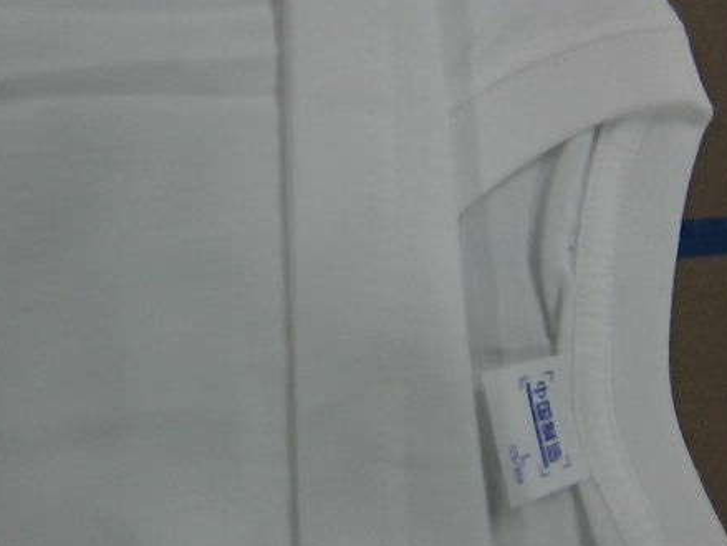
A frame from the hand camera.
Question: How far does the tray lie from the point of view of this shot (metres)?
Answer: I don't see any tray in this image.

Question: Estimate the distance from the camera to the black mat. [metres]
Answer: I'd need a view that shows the black mat, and this one doesn't.

Question: what is distance of the spot at pixel column 143, row 113 to the camera
[metres]
Answer: Approx. 0.157 metres.

Question: How far does the spot at pixel column 623, row 275 lie from the point of view of this shot (metres)?
Answer: Approx. 0.186 metres.

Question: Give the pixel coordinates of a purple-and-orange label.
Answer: I don't see the purple-and-orange label anywhere in the frame.

Question: depth from camera for the small white label
[metres]
Answer: Approx. 0.180 metres.

